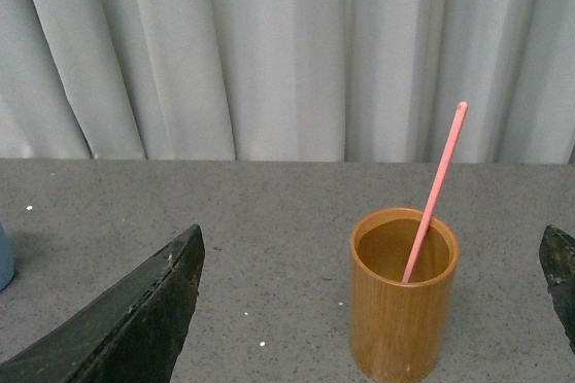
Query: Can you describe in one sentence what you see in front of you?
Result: An orange-brown cup with a thin pink stick leaning in it stands on a speckled grey surface in front of a pale grey curtain, with part of a blue object at the left edge.
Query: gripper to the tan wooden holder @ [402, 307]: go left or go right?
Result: right
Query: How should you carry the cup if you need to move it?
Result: Grip it gently around its sides and keep it upright so that what's inside doesn't fall out.
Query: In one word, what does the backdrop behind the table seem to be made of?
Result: Fabric
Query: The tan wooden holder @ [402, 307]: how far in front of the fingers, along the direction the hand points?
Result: approx. 11.4 cm
